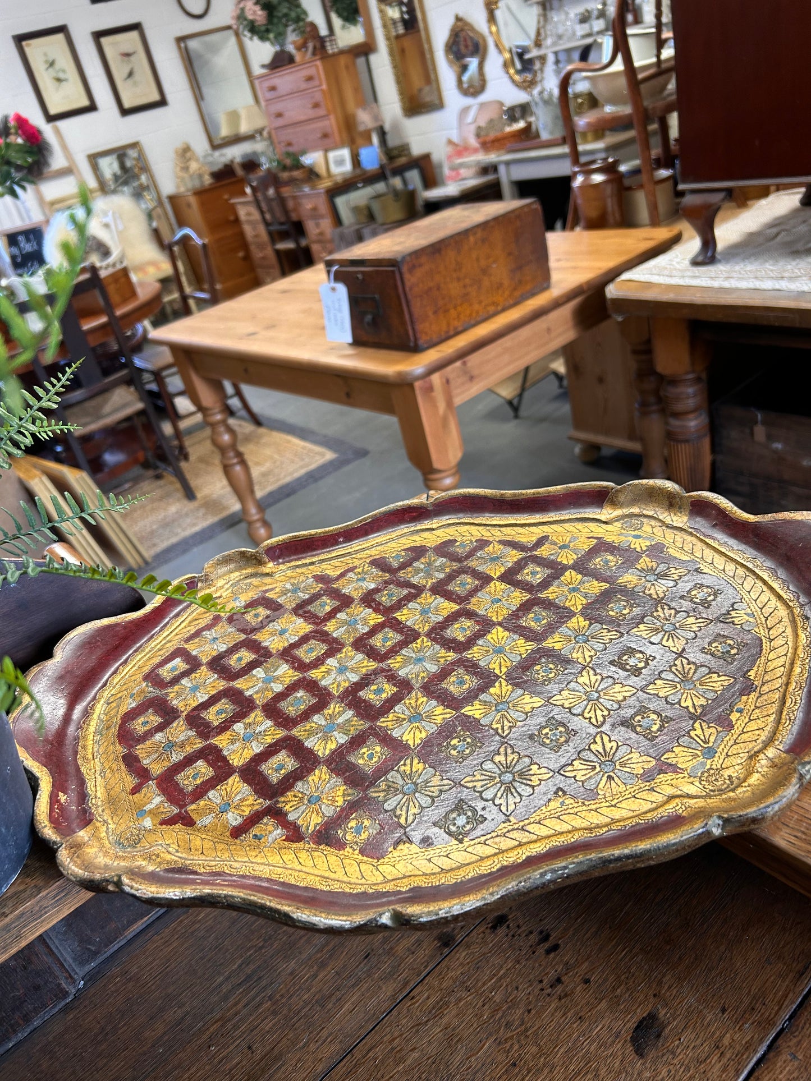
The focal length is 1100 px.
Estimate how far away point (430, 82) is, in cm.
407.6
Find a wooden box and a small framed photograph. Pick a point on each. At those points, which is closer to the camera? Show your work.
Wooden box: pixel (442, 272), depth ≈ 161.9 cm
Small framed photograph: pixel (55, 73), depth ≈ 486.3 cm
Depths: 161.9 < 486.3
Closer: wooden box
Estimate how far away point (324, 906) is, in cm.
96.9
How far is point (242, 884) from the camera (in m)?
0.993
